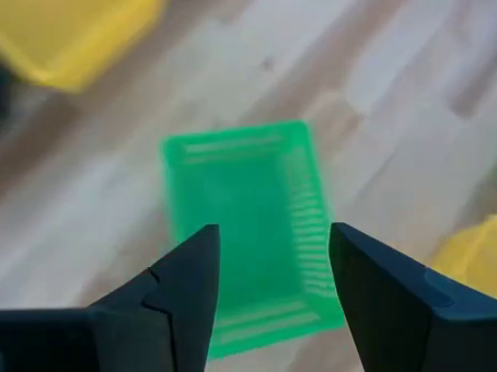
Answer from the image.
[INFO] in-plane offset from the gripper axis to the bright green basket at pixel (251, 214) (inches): left: 0.1; down: 3.1
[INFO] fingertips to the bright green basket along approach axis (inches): 7.2
